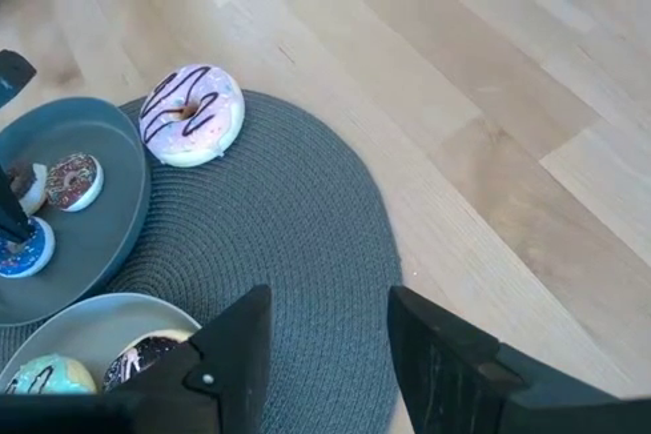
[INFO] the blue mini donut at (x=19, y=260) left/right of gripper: Left
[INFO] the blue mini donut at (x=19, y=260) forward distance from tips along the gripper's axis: 20.8 centimetres
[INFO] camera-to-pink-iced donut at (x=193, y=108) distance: 31.6 centimetres
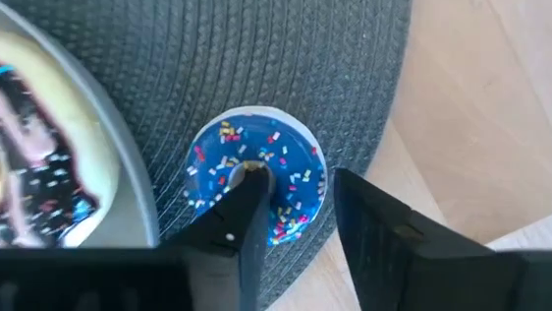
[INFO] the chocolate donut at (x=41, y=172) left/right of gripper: Left
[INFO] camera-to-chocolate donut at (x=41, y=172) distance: 9.2 centimetres
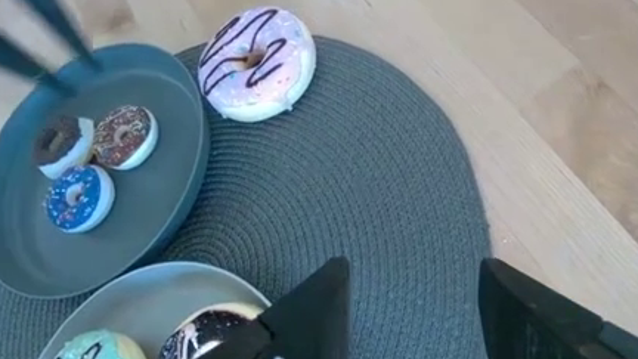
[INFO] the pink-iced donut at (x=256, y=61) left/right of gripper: Left
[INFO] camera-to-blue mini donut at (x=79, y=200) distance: 33.2 centimetres
